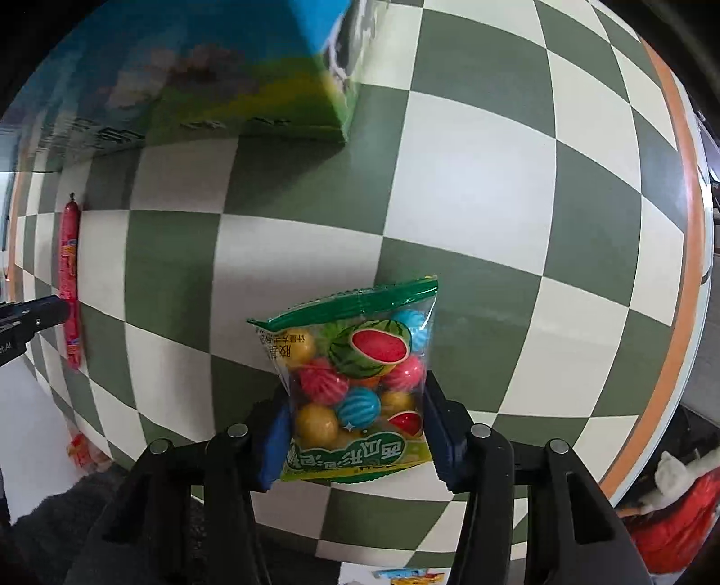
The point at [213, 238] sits 10.9 cm from the camera.
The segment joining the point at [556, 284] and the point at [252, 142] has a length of 15.0 cm.
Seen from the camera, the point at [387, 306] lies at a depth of 8.7 cm.
